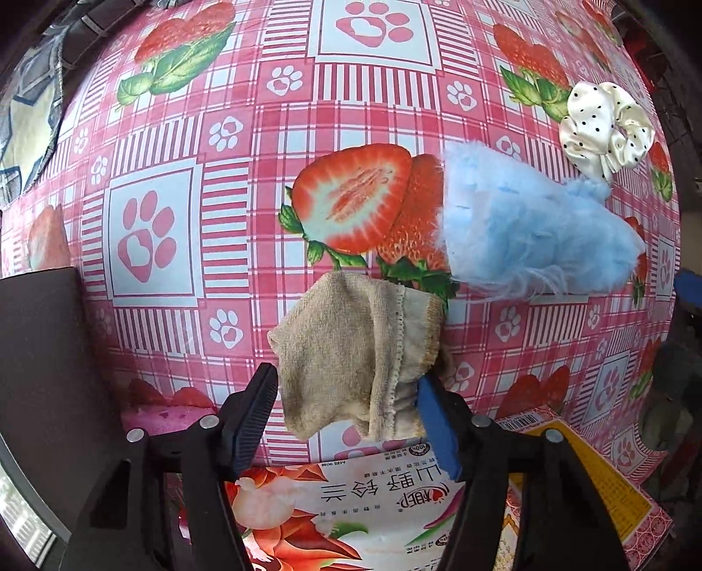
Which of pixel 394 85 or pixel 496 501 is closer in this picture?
pixel 496 501

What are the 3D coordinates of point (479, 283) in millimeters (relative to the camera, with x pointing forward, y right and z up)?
(97, 54, 6)

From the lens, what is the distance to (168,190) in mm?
106

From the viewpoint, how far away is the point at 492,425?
0.07 metres

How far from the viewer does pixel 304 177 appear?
110mm

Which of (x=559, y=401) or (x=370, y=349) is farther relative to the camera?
(x=559, y=401)

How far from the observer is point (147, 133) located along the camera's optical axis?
9.7 cm

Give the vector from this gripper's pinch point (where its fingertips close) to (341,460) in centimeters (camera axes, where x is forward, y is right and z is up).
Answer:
(1.2, -0.1, -6.2)

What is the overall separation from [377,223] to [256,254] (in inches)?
2.22

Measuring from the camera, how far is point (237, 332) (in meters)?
0.12

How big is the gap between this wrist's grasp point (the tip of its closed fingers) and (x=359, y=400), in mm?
32

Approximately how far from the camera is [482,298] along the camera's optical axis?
0.413ft

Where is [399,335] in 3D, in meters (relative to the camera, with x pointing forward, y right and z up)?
(0.099, 0.020, -0.013)

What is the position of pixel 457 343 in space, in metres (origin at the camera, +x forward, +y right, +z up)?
(0.129, 0.058, -0.022)

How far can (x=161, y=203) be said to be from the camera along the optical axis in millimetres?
107

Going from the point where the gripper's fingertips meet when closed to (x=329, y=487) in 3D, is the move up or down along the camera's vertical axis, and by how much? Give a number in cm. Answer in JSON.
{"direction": "down", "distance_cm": 6.3}

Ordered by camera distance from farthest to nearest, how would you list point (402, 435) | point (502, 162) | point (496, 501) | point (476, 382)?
point (476, 382) → point (402, 435) → point (502, 162) → point (496, 501)

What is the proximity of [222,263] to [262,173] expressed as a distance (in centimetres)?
4.5

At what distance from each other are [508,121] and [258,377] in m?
0.18

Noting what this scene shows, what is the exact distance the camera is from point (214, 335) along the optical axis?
0.402 ft

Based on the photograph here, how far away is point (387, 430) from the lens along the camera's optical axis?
4.11 inches

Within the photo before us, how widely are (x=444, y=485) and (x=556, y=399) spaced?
4.83 inches

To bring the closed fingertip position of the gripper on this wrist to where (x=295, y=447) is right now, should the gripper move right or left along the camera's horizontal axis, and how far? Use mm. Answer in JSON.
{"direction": "left", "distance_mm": 28}

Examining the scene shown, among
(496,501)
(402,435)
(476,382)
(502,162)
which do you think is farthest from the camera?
(476,382)

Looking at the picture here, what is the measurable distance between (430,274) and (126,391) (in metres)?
0.20

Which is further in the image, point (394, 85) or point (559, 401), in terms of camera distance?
point (559, 401)

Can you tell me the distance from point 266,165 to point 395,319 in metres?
0.09
